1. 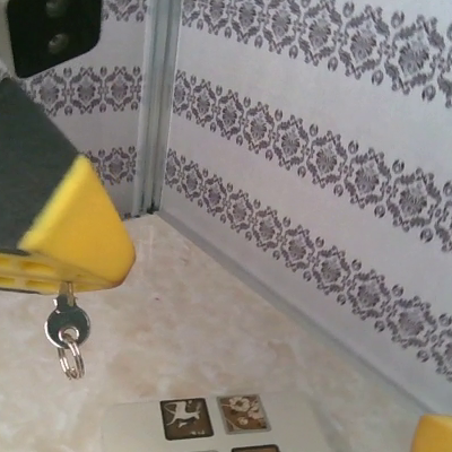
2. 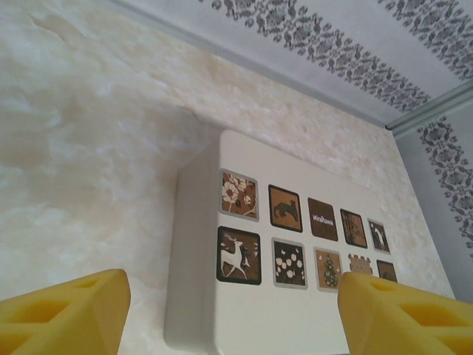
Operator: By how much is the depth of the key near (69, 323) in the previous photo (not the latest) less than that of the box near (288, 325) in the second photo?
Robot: 3 inches
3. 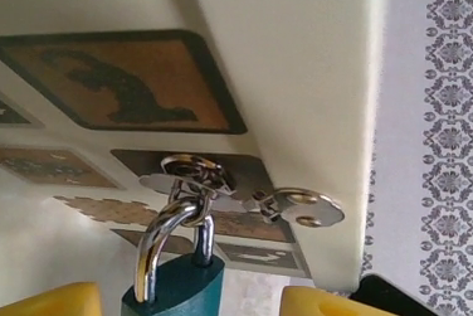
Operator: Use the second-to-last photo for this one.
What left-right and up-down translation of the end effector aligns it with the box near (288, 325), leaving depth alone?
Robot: right by 2 inches, down by 5 inches
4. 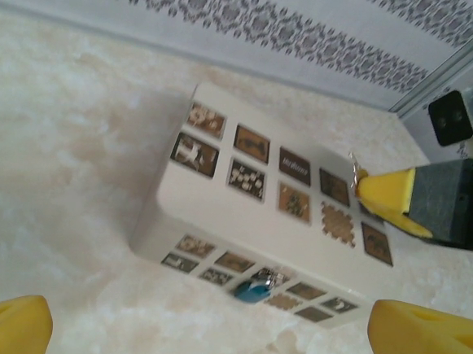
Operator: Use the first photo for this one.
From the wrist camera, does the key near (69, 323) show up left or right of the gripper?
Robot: left
